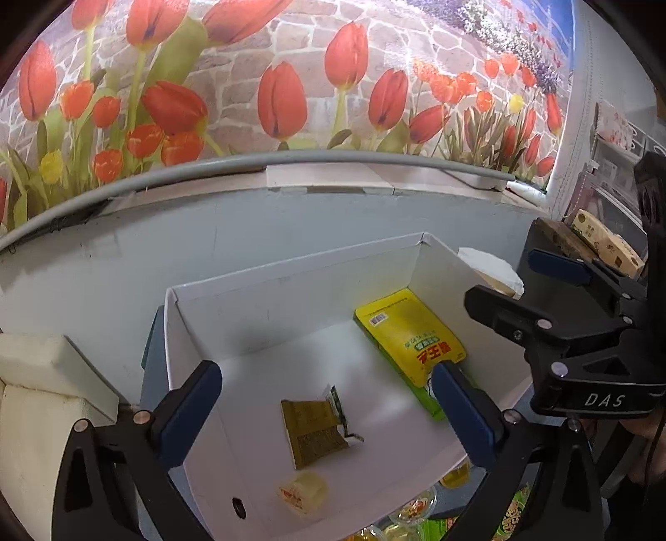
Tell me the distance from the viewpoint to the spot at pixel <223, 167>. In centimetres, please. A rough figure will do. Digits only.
27
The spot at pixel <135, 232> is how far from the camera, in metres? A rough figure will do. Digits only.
0.30
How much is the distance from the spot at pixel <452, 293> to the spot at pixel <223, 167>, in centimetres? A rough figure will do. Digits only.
31
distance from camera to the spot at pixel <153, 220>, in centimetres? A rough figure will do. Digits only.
30
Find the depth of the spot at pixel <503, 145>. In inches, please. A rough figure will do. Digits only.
15
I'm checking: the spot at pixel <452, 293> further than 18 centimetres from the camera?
yes
